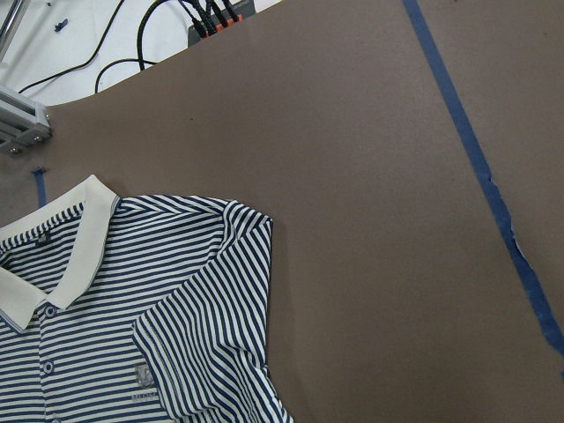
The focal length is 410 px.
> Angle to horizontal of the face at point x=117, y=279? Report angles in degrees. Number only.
3
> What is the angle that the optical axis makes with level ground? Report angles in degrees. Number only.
67
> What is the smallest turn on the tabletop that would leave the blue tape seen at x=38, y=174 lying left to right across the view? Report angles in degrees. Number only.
72
